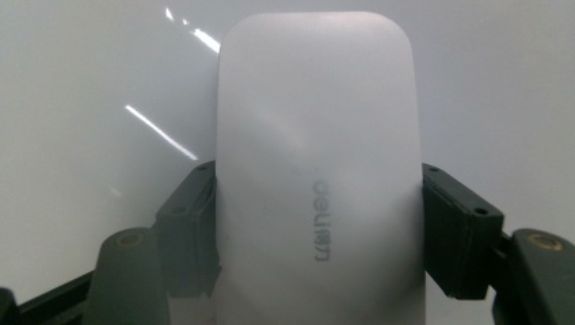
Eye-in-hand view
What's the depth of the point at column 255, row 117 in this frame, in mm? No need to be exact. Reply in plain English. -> Estimated at 85 mm.
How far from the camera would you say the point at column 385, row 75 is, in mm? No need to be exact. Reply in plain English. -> About 87 mm from the camera.
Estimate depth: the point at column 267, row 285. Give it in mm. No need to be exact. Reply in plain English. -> 82 mm from the camera.
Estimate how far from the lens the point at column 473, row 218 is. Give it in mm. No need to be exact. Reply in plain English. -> Close to 68 mm.
